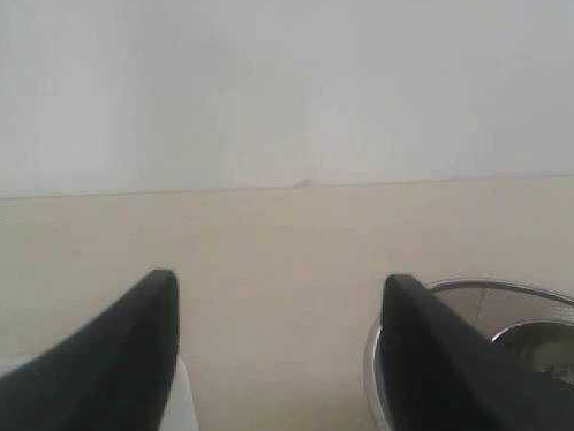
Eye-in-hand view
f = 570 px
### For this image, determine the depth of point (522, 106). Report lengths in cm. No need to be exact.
70

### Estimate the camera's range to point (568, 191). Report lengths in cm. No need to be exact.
77

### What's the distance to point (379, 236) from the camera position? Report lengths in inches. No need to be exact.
24

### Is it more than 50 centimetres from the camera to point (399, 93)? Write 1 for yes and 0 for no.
1

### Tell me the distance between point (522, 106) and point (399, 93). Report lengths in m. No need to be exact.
0.17

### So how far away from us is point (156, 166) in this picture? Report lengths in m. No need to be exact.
0.63

